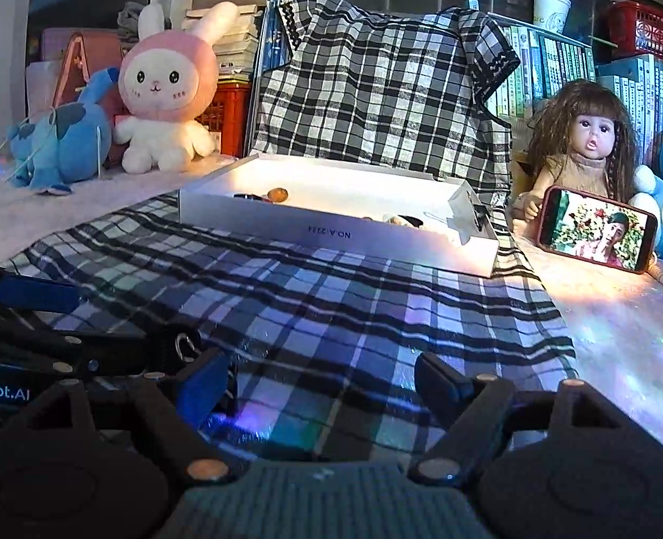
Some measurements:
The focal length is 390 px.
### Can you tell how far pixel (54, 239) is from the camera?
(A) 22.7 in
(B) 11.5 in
B

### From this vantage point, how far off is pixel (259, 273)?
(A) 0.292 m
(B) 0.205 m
A

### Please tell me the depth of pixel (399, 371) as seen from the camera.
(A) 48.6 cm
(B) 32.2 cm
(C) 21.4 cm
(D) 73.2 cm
C

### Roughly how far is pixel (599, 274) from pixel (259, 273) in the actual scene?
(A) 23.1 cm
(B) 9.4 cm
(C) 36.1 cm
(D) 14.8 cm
C

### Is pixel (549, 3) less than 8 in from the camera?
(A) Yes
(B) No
B

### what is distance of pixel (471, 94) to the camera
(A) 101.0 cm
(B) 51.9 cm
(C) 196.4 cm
B

